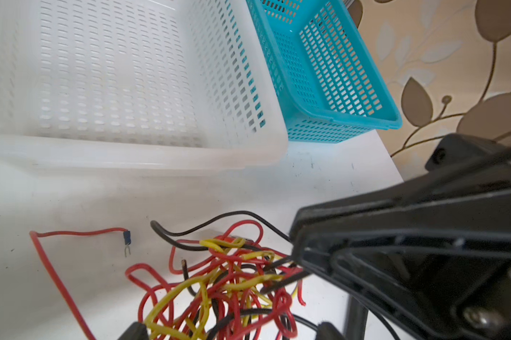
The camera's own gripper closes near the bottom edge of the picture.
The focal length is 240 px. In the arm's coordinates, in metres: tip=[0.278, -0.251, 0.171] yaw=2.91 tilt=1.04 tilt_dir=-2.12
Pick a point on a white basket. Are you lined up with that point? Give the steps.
White basket: at (122, 76)
Spot straight below the gripper: (193, 338)
Offset right in the picture ≈ -0.076 m
Offset up in the picture ≈ 0.266 m
Picture right, in the arm's axes = (cos(yaw), sin(yaw)) = (cos(2.91), sin(2.91)) = (-0.973, 0.230)
Picture up, in the arm's axes = (-sin(yaw), cos(yaw)) = (-0.230, -0.973)
Move = offset right × picture right + offset up × picture up = -0.076 × (-0.973, 0.230) + 0.266 × (-0.230, -0.973) = (0.013, -0.276) m
Target = tip + move = (0.278, -0.251) + (0.013, -0.276) = (0.291, -0.527) m
Distance to move = √(0.013² + (-0.276)²) = 0.276 m
Lined up (within 0.02 m)? 0.276 ≥ 0.02, so no
